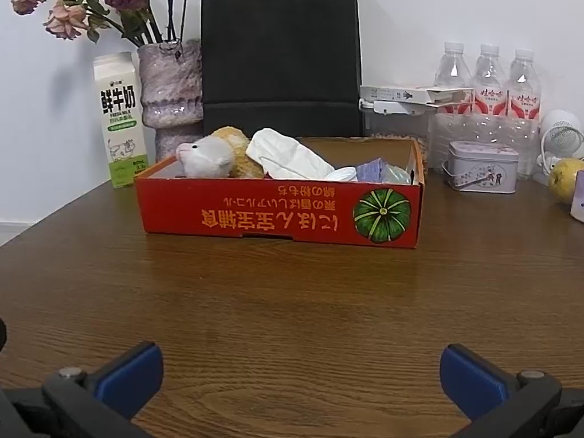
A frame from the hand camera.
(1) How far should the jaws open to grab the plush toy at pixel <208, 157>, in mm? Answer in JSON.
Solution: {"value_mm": 67}
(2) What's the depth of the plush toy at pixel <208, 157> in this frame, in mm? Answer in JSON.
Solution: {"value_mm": 451}
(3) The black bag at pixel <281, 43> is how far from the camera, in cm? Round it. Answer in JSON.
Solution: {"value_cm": 60}
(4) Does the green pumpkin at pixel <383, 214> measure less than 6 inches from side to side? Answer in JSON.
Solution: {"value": true}
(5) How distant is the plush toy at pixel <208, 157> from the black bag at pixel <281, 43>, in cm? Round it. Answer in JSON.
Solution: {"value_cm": 27}
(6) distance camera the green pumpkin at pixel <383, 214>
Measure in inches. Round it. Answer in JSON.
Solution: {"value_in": 17}
